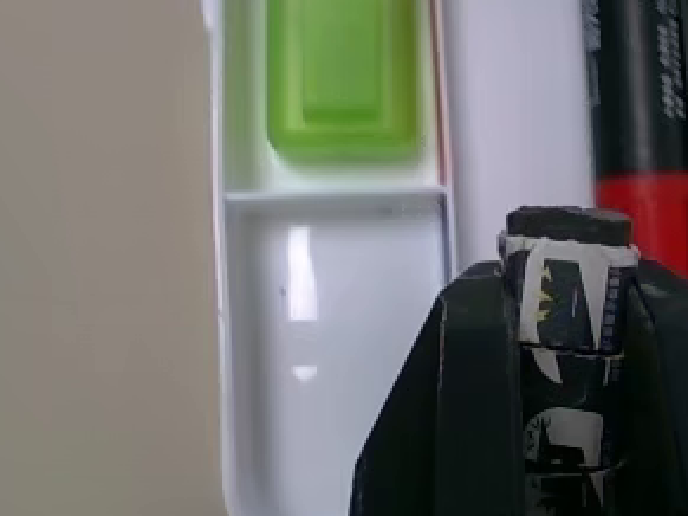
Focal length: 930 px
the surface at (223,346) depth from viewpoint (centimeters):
15.7
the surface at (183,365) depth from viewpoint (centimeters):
16.2
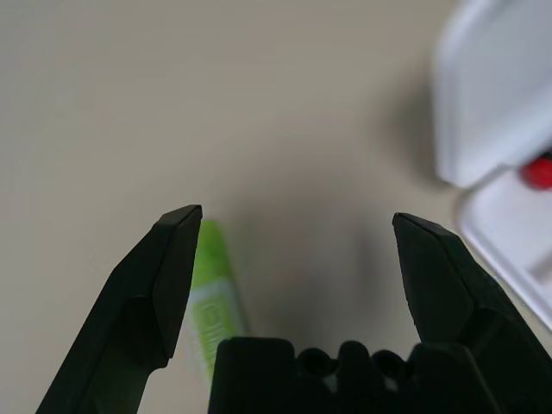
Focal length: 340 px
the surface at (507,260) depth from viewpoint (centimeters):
15.6
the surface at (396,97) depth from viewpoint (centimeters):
18.8
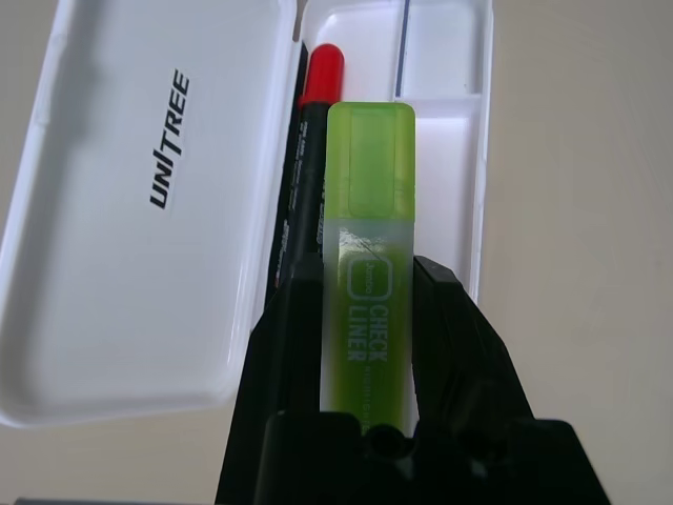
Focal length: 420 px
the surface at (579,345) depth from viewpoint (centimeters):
15.4
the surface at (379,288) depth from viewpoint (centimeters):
10.3
